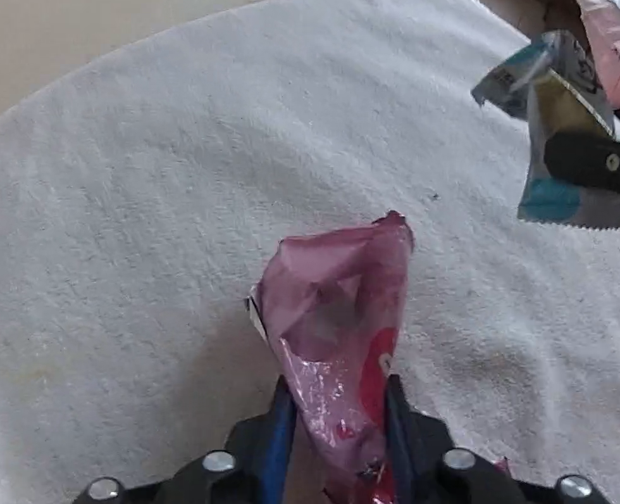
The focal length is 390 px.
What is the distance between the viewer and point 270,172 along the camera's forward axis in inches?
7.31

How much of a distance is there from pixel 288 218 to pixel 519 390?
5.03 inches

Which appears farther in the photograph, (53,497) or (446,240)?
(446,240)

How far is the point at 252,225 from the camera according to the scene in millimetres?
170

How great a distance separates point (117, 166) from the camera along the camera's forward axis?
0.593 feet

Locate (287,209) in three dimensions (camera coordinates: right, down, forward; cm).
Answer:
(-1.0, -1.9, 17.6)

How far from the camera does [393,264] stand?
132mm

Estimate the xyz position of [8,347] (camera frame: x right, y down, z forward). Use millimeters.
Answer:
(-135, 37, 132)

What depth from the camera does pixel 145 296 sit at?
15.0 cm

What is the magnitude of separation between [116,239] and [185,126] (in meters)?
0.07

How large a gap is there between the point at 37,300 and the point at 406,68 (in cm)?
25.7

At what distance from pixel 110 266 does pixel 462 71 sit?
260 mm

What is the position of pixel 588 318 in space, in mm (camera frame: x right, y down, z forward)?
(146, 32, 165)

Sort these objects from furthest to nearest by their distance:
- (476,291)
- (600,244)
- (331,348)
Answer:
1. (600,244)
2. (476,291)
3. (331,348)

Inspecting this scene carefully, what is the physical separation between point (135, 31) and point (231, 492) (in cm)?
70.4

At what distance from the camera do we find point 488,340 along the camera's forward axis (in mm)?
154

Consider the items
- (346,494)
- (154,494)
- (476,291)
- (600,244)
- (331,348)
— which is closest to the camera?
(154,494)

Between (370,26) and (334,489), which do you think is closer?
(334,489)

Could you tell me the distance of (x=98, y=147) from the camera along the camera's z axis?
0.19 m

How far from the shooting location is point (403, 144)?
205mm

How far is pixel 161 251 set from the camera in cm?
16.0

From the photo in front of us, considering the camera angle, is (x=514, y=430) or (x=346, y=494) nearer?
(x=346, y=494)

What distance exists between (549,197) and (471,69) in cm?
18.0
